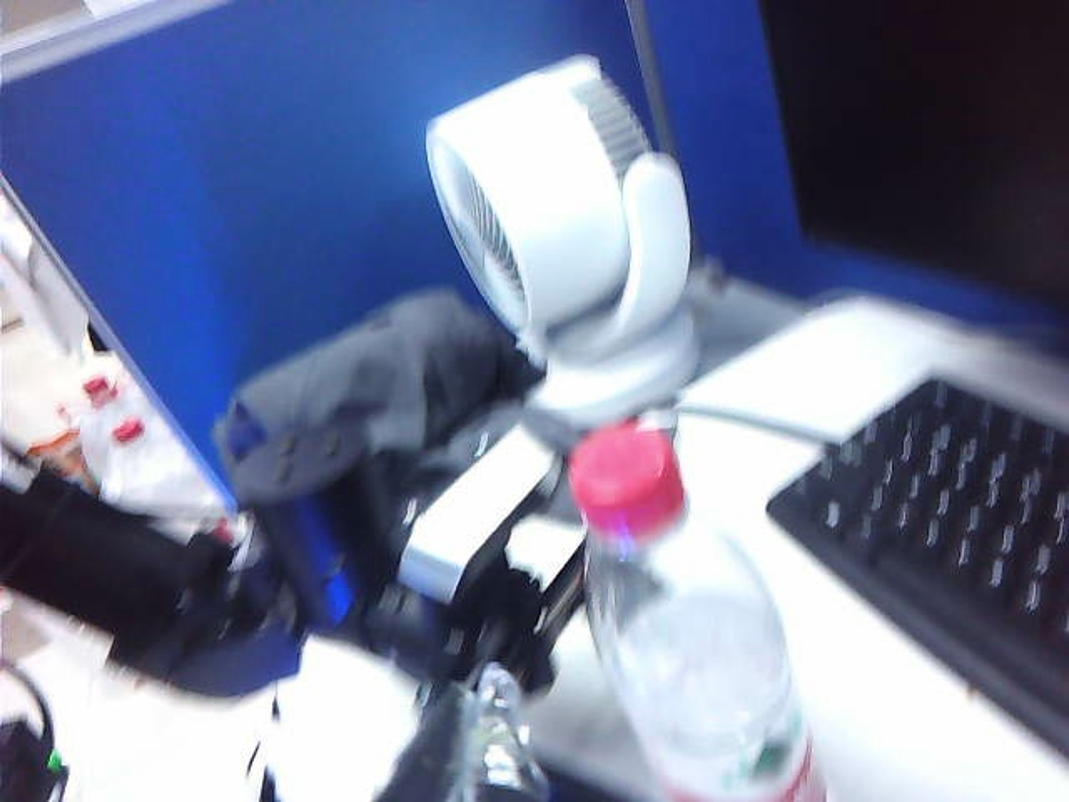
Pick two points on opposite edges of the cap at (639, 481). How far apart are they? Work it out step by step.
True size ≈ 3.0 cm
Endpoints: (573, 498), (680, 471)
Size in the image = √((680 - 573)² + (498 - 471)²) = 110 px
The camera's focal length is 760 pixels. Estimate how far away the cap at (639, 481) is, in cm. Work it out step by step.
Depth = focal length × true size / size in the image = 760 × 3.0 / 110 = 20.7 cm
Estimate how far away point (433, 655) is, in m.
0.308
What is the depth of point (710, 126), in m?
0.758
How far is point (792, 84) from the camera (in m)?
0.419
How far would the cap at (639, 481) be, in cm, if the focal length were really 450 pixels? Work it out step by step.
Depth = focal length × true size / size in the image = 450 × 3.0 / 110 = 12.3 cm
